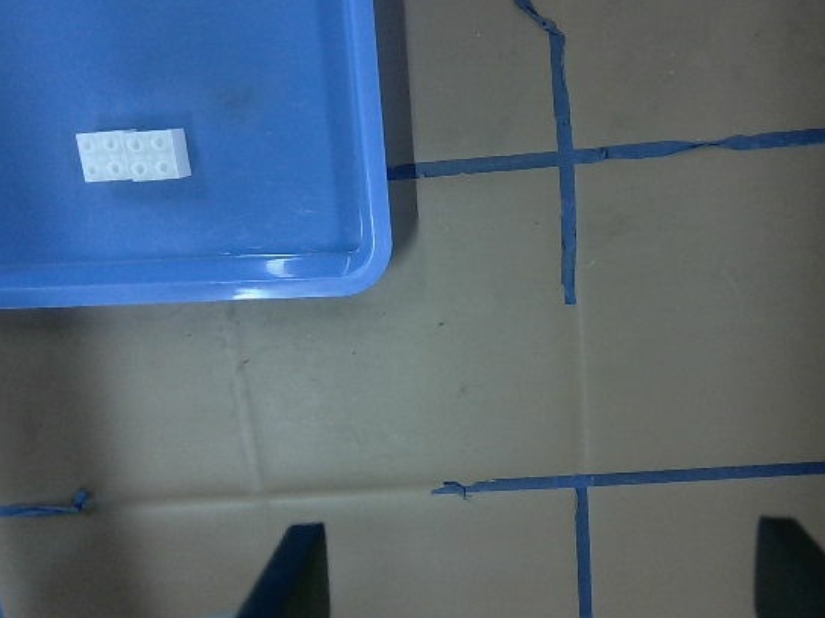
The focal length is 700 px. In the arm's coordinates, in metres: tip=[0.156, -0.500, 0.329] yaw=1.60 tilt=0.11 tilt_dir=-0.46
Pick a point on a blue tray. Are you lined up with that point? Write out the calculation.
Blue tray: at (225, 31)
Where the gripper would land: (528, 274)
Offset right in the picture ≈ -0.195 m
Offset up in the picture ≈ 0.165 m
Picture right, in the arm's axes = (cos(yaw), sin(yaw)) = (cos(1.60), sin(1.60)) = (-0.029, 1.000)
Picture up, in the arm's axes = (-sin(yaw), cos(yaw)) = (-1.000, -0.029)
Move = offset right * picture right + offset up * picture up = -0.195 * (-0.029, 1.000) + 0.165 * (-1.000, -0.029) = (-0.159, -0.200) m
Target = tip + move = (0.156, -0.500) + (-0.159, -0.200) = (-0.003, -0.700) m
Length of the move = sqrt((-0.159)^2 + (-0.200)^2) = 0.256 m
Lined up (within 0.02 m)? 0.256 >= 0.02, so no
